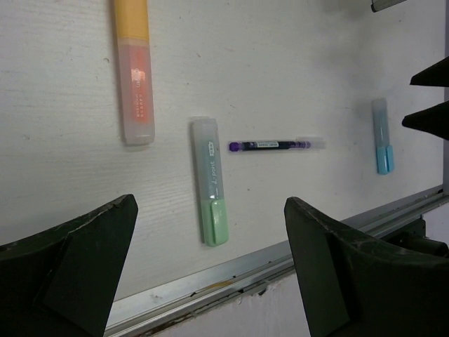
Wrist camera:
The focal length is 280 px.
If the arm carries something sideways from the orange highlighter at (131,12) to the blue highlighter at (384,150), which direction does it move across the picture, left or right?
right

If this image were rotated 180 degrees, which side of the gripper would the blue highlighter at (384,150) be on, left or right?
left

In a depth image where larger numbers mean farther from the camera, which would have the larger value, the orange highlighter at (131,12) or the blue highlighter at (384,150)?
the blue highlighter

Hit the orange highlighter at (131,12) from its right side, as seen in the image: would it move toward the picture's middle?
no

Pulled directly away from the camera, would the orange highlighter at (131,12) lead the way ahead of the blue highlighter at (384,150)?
no

